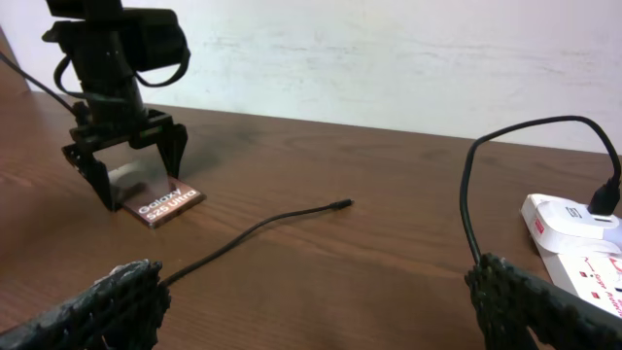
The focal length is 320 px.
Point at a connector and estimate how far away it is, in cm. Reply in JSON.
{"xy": [605, 198], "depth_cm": 28.7}
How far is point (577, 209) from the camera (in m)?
0.30
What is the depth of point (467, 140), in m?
0.54
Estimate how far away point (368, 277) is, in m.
0.30
